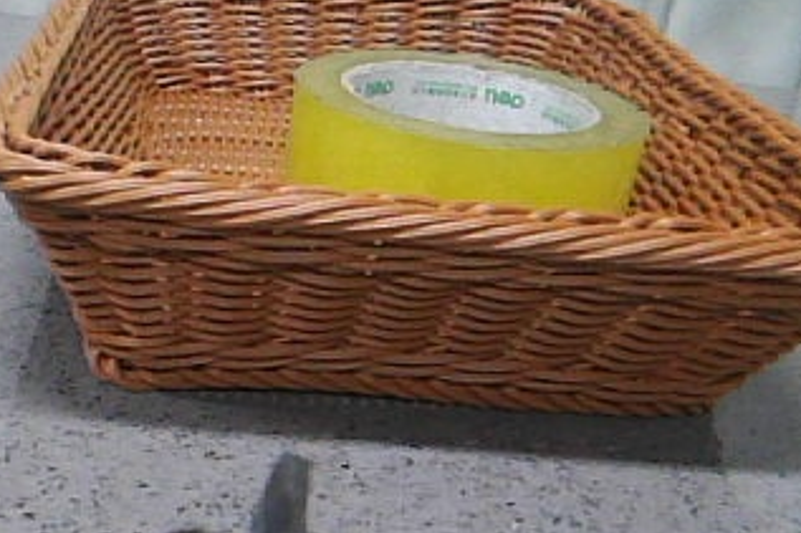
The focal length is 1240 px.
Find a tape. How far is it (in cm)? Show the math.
Location: (587, 145)
Opposite edges: (294, 111), (644, 146)
Size in pixels = √((644 - 294)² + (146 - 111)²) = 352 px
Physical size ≈ 10.4 cm
Depth = focal length × physical size / size in pixels = 1240 × 10.4 / 352 = 36.6 cm
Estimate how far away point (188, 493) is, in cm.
28.6
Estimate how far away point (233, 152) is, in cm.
49.7
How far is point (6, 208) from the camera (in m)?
0.449
